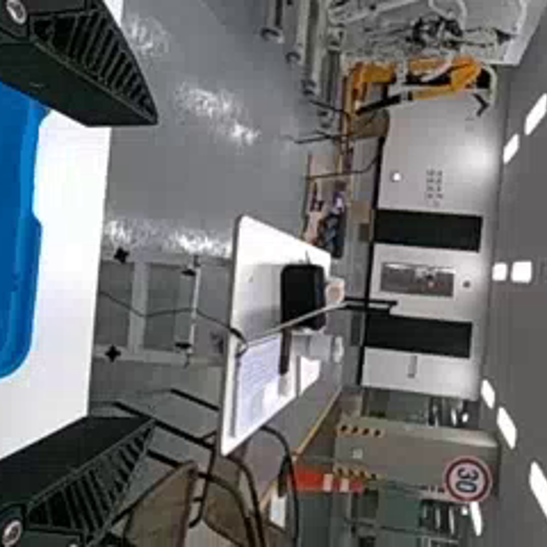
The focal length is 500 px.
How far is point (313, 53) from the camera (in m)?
4.130
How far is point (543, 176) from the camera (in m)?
6.540
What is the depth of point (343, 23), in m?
4.508
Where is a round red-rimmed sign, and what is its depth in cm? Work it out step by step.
Location: (468, 482)
Opposite edges: (445, 479), (491, 479)
Size in the image = 491 - 445 = 46 px
Physical size ≈ 43.3 cm
Depth = focal length × physical size / size in the image = 500 × 43.3 / 46 = 470.7 cm
